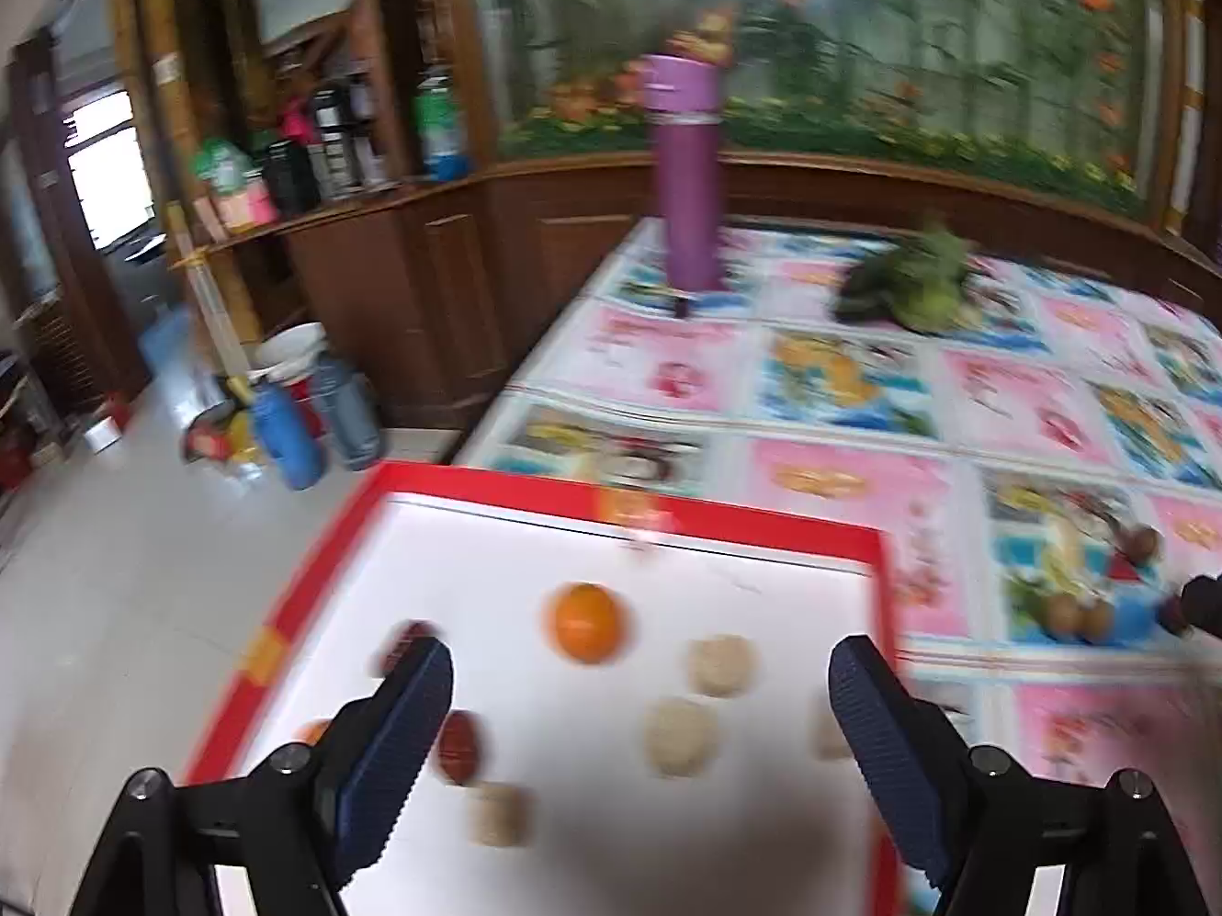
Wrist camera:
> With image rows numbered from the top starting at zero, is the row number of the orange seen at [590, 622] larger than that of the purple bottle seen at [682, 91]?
yes
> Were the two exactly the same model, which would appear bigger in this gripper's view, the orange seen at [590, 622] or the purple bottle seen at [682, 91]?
the orange
